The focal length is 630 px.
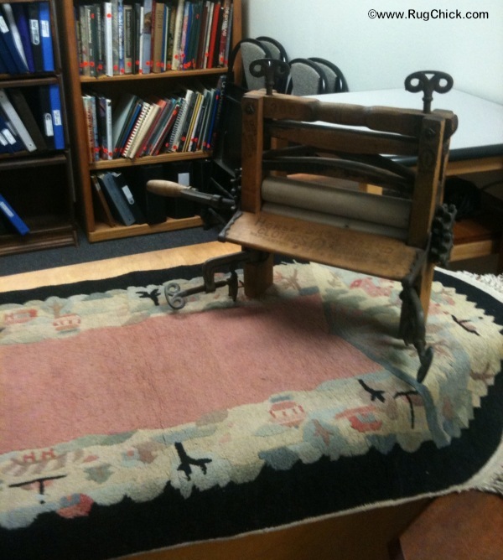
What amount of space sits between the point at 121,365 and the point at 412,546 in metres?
0.50

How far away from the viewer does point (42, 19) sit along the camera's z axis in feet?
8.07

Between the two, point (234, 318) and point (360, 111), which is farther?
point (234, 318)

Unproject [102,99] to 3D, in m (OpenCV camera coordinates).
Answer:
(-0.64, -0.77, 2.69)

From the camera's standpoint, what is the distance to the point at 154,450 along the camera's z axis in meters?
0.83

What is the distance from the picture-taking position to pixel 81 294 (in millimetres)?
1187

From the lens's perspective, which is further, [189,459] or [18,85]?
[18,85]

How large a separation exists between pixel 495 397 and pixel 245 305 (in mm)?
452

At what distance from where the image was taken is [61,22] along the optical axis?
2.61 meters

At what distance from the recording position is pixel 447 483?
903 millimetres

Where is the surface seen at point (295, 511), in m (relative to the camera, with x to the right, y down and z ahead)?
(0.06, 0.31, 0.83)

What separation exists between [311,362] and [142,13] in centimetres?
214

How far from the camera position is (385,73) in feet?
7.07

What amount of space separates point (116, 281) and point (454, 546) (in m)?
0.75

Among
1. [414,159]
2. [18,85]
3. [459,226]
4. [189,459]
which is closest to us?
[189,459]

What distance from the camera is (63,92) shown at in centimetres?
262

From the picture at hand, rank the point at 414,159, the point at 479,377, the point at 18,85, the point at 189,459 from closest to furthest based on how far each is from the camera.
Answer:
the point at 189,459, the point at 479,377, the point at 414,159, the point at 18,85

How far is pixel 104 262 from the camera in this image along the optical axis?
1.35 meters

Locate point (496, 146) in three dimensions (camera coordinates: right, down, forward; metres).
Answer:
(0.56, -0.30, 1.42)

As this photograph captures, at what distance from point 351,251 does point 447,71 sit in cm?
125

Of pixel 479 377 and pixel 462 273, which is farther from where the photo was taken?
pixel 462 273

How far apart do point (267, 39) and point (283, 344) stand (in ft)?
6.48

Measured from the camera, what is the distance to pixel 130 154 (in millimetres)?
2857
